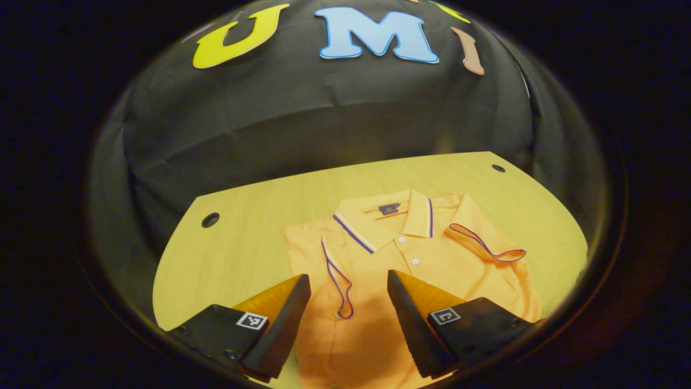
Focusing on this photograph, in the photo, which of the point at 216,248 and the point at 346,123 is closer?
the point at 216,248

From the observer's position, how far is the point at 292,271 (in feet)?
0.702

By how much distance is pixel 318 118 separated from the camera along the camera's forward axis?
0.442 metres

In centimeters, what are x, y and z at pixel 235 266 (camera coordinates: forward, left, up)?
(22.5, 18.2, -12.8)

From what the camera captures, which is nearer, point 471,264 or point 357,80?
point 471,264

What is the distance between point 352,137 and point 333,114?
98 millimetres

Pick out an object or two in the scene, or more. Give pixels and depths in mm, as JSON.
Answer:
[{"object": "light wooden table", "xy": [243, 237], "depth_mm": 280}]

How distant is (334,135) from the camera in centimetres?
48.1

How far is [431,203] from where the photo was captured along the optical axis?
0.297m

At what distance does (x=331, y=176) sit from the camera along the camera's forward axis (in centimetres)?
45.1

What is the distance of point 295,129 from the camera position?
45.1 centimetres

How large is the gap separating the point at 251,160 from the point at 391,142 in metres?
0.455

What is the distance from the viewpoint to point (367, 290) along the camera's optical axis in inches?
7.30

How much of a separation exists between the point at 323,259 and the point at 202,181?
1.865 ft

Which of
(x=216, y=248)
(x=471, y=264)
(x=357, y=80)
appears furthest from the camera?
(x=357, y=80)

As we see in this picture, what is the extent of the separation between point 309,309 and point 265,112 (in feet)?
1.720

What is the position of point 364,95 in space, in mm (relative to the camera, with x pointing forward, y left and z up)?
(418, -56, 337)

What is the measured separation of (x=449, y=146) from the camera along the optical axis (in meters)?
0.559
